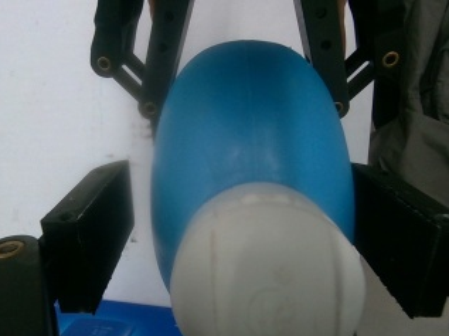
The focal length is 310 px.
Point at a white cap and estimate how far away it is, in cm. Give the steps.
Pixel: (266, 284)
Edges: (176, 261), (359, 261)
Apparent size = 359 - 176 = 183 px
Real size ~ 2.8 cm
Depth = focal length * real size / apparent size = 310 * 2.8 / 183 = 4.7 cm
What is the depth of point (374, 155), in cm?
46.1
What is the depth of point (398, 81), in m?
0.463
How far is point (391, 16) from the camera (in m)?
0.093
